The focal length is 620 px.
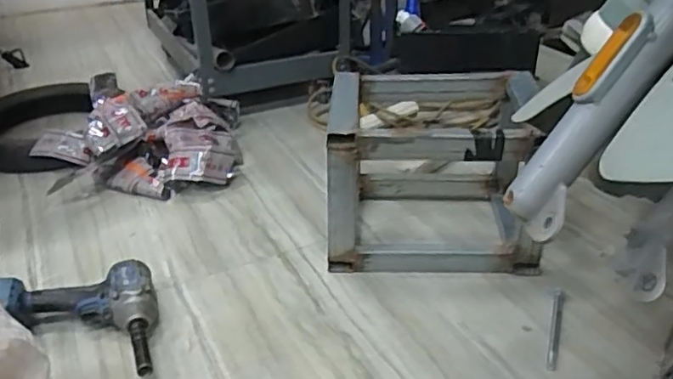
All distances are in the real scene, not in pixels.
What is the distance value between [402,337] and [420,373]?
6.2 centimetres

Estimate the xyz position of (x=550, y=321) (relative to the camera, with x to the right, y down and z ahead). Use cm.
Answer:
(28.7, 17.8, 82.9)

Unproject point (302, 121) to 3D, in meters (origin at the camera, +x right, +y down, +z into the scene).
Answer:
(-0.080, -0.159, 1.432)

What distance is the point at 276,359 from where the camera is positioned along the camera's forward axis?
778 mm

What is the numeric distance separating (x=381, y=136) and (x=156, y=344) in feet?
1.326

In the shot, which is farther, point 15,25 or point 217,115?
point 15,25

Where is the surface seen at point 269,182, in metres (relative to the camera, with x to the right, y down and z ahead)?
(-0.131, -0.014, 1.215)

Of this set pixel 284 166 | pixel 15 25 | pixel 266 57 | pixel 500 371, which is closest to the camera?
pixel 500 371

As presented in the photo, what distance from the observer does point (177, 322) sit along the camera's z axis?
847 mm

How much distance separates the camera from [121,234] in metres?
1.062

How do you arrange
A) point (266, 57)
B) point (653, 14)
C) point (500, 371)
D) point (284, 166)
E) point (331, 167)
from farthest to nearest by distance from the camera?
1. point (266, 57)
2. point (284, 166)
3. point (331, 167)
4. point (500, 371)
5. point (653, 14)

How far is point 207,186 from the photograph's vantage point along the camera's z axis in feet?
3.777

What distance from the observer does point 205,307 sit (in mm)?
854

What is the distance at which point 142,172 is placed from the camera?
1.166m

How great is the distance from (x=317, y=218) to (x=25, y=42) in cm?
159.4

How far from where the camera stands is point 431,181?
3.608ft

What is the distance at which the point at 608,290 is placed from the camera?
897mm

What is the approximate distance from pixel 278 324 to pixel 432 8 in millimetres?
1601

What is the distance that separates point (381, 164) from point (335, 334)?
1.421 feet

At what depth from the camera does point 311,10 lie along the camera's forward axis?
144.0cm

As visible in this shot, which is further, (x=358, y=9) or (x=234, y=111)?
(x=358, y=9)

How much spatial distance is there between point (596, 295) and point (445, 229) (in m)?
0.263
